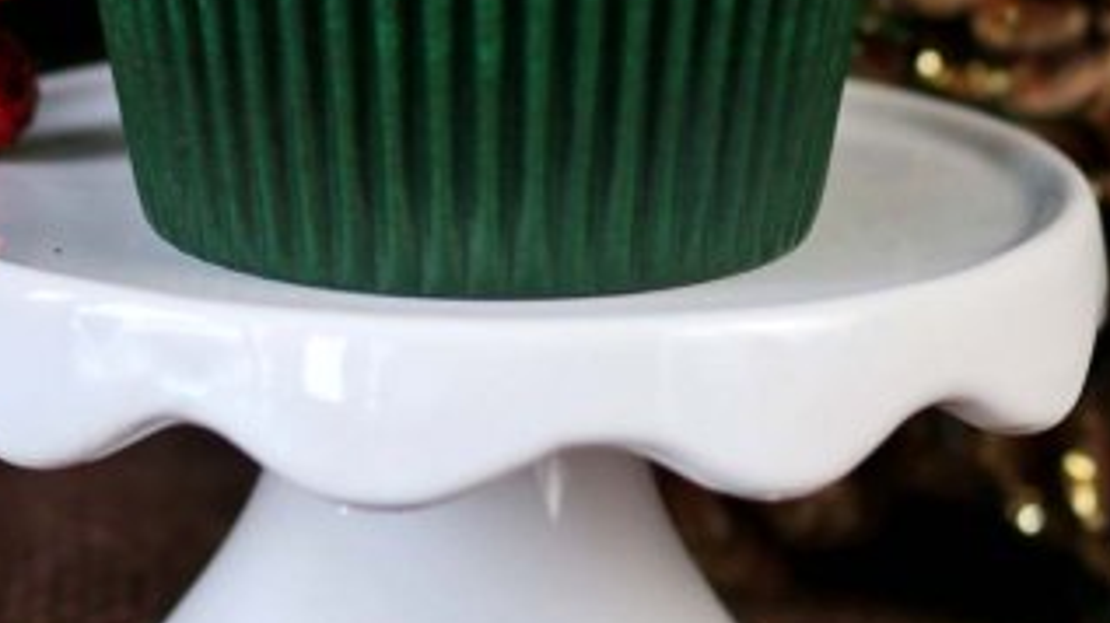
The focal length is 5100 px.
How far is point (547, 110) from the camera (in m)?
0.43
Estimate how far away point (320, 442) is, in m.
0.42
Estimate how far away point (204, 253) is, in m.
0.45
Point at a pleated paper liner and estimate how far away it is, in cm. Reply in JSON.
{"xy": [484, 85], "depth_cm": 43.3}
